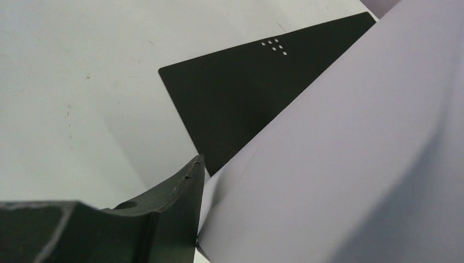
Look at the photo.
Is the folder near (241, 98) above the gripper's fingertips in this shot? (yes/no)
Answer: Yes.
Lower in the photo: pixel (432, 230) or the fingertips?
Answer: In the photo, pixel (432, 230) appears lower than the fingertips.
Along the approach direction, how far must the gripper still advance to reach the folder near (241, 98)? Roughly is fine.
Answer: Estimated 19 centimetres.
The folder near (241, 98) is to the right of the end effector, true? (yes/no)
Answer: Yes
